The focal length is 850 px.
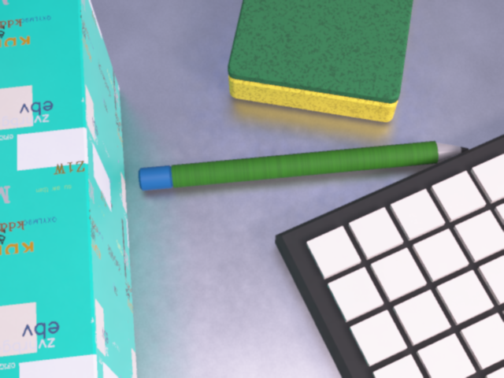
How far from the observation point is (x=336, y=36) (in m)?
0.37

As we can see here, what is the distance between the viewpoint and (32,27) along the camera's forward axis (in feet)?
0.97

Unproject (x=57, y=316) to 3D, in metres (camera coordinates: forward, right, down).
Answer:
(0.256, -0.059, 0.039)

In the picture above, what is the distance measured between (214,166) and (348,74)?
69 mm

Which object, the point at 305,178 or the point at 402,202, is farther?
the point at 305,178

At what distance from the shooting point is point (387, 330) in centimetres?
32.7

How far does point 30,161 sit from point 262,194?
0.12 m

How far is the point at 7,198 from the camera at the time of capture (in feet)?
0.89

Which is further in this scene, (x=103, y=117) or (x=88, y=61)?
(x=103, y=117)

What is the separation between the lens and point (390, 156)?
0.36 meters

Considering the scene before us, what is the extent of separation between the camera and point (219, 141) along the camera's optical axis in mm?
377

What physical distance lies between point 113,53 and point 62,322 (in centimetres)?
17.3

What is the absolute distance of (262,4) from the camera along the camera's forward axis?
375mm

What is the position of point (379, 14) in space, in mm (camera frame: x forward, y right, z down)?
(372, 56, -76)

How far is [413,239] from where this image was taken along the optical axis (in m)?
0.34

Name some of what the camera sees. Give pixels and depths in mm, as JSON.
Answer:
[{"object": "pen", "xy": [295, 164], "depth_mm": 361}]

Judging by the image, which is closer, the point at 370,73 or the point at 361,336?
the point at 361,336

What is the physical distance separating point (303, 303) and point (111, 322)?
0.300ft
